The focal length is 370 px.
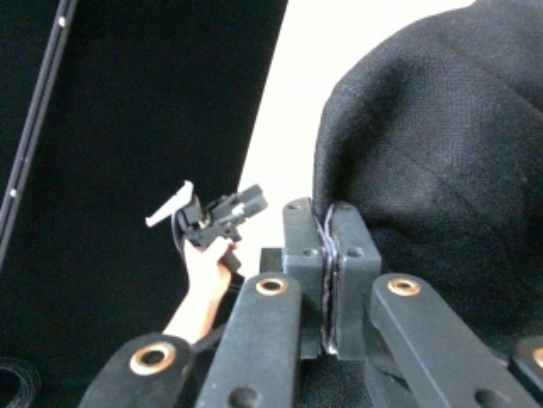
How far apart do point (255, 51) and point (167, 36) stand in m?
0.34

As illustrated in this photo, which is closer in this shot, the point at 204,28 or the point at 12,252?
the point at 12,252

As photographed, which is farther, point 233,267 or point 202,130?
point 202,130

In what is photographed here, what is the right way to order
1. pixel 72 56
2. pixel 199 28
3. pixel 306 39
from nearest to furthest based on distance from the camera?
pixel 306 39, pixel 72 56, pixel 199 28

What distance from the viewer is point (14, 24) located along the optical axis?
1.05 meters

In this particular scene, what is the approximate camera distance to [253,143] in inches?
30.76

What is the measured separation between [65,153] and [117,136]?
16.7cm

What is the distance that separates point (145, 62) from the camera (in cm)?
125.1

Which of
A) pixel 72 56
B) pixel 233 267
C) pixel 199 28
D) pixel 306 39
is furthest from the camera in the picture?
pixel 199 28

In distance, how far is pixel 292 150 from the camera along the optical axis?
65.8 centimetres

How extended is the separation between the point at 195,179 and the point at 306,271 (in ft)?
4.46

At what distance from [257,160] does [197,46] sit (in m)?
0.78

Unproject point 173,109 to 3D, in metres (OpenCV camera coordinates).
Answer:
(-0.346, -0.336, 1.325)

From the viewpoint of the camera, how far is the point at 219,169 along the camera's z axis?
144.5cm

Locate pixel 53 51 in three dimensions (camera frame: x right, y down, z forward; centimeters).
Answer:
(-63.5, -44.3, 109.1)

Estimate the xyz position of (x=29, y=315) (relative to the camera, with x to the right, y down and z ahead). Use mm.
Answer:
(-790, 364, 1226)

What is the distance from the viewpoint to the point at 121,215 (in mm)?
1301

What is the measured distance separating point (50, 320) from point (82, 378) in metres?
0.26

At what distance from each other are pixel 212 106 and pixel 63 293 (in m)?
0.83

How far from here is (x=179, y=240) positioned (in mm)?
574

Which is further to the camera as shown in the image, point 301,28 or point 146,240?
point 146,240

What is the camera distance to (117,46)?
120.2 cm

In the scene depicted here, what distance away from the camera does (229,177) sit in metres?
1.47
